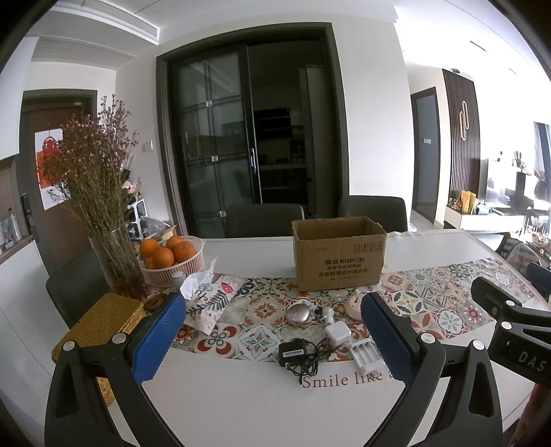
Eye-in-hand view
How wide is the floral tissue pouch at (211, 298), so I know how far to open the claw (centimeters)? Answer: Around 7.9 centimetres across.
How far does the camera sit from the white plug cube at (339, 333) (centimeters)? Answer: The white plug cube at (339, 333) sits about 37.0 centimetres away.
